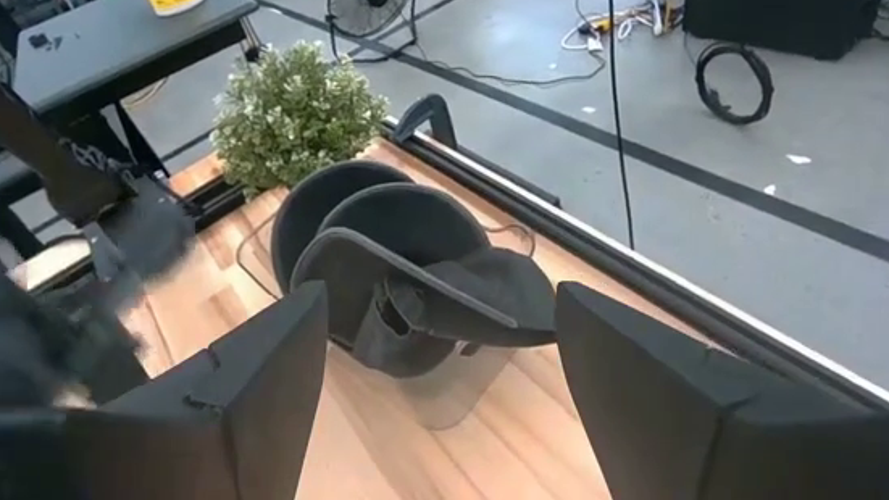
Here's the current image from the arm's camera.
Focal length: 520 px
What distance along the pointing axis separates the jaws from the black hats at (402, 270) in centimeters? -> approx. 20.9 centimeters
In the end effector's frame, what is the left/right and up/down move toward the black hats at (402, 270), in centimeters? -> left by 0.7 centimeters and down by 9.7 centimeters
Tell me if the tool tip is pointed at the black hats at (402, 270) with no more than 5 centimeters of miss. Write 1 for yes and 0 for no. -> 0
